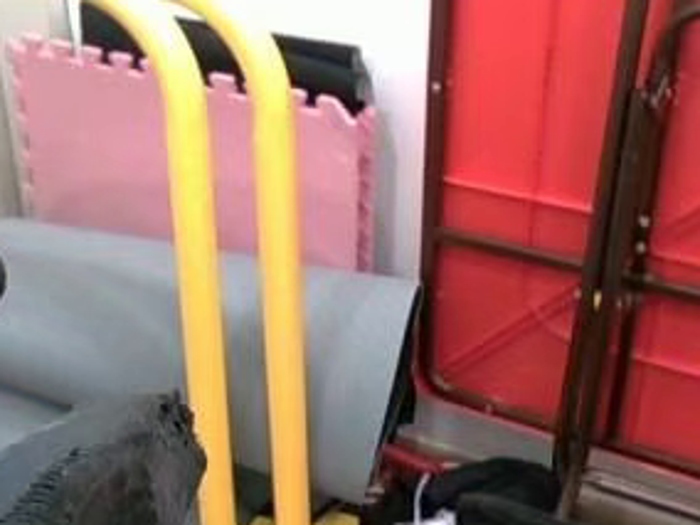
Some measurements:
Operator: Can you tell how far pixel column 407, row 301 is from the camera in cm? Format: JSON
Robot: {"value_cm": 106.5}
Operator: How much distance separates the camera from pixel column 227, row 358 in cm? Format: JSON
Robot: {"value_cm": 101.0}
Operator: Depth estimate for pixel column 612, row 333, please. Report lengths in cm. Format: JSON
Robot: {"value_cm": 102.6}
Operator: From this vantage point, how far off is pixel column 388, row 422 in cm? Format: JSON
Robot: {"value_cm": 106.2}
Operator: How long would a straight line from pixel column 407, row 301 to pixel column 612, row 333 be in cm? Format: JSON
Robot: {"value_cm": 21.8}
